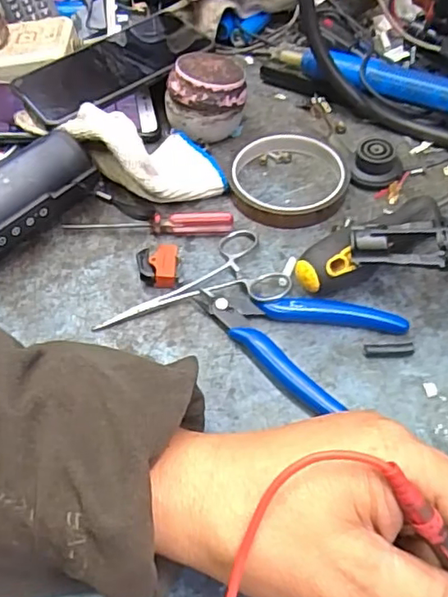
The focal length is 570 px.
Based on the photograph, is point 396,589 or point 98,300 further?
point 98,300

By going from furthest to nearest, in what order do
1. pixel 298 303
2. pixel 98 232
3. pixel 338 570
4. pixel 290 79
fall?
pixel 290 79
pixel 98 232
pixel 298 303
pixel 338 570

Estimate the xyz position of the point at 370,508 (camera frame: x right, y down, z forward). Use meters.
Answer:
(0.052, 0.075, 0.216)

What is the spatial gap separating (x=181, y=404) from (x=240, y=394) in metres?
0.093

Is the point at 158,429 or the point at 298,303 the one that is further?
the point at 298,303

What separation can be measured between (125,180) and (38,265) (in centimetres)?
8.9

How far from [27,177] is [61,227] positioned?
0.046 m

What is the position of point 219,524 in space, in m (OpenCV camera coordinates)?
(-0.002, 0.083, 0.220)

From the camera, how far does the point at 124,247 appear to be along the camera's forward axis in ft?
1.301

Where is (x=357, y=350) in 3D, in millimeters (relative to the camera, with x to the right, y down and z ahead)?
(79, 30, 346)

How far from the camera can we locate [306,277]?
0.348 m

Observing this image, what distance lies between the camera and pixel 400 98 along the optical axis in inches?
17.65

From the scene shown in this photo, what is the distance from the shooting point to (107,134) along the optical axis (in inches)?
15.37

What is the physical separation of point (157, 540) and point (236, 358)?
0.131 m

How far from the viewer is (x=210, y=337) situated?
0.354 m

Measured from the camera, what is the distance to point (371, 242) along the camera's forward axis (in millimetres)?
337

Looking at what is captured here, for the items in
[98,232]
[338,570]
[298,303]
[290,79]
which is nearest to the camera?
[338,570]

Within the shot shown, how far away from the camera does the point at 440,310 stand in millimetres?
361

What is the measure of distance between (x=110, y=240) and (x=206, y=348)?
11.4cm

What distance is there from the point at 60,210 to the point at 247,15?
0.293 m

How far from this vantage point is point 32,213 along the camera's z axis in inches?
14.60

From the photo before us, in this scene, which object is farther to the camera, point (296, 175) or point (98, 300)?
point (296, 175)

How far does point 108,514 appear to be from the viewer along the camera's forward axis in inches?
8.47
